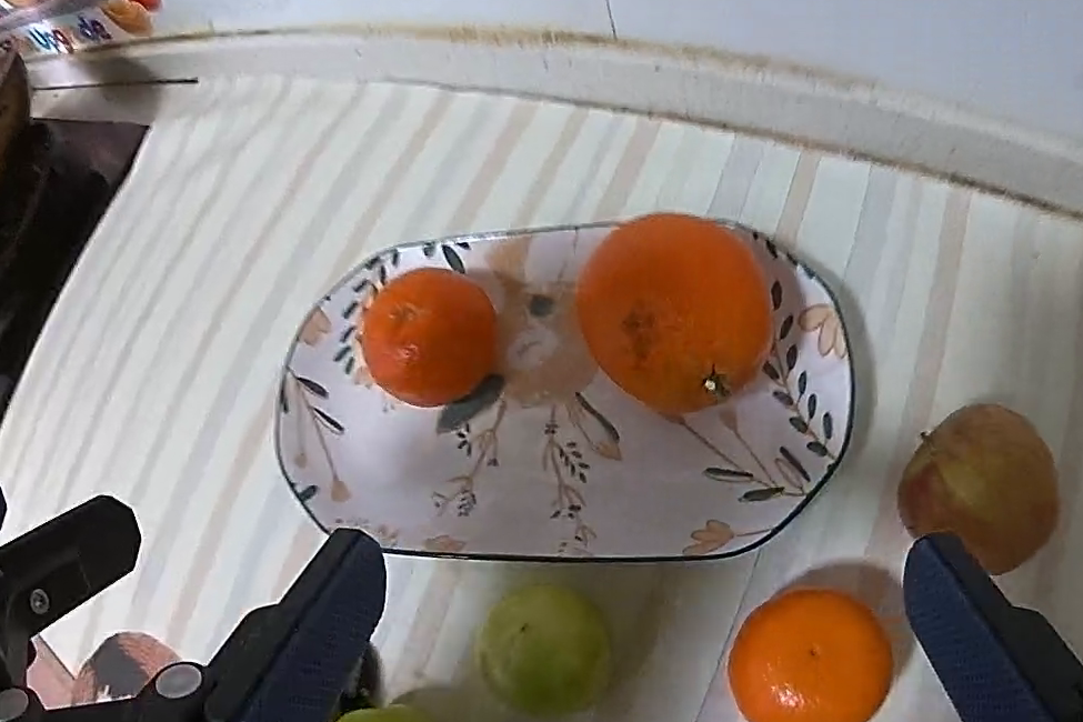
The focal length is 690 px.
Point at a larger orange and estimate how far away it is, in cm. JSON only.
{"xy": [675, 310], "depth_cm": 24.7}
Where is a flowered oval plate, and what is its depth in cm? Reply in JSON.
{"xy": [537, 504], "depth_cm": 29.5}
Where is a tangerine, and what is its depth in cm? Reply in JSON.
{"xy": [809, 665], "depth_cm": 21.9}
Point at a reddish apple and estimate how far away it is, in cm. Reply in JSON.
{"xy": [981, 484], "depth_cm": 22.2}
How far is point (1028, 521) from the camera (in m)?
0.219
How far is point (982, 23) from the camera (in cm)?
25.9
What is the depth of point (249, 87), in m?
0.476
